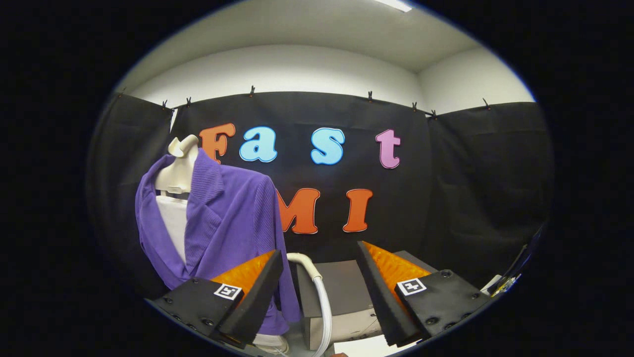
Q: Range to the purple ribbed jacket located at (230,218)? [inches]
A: It's about 9.9 in away.
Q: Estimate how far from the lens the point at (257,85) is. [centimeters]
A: Approximately 116.4 cm.
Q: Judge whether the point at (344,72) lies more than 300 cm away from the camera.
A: no
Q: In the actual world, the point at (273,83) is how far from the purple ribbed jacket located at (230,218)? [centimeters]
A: Best guess: 153.6 cm.
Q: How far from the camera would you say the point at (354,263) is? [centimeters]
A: Its depth is about 60.3 cm.
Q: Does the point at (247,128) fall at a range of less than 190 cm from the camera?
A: yes
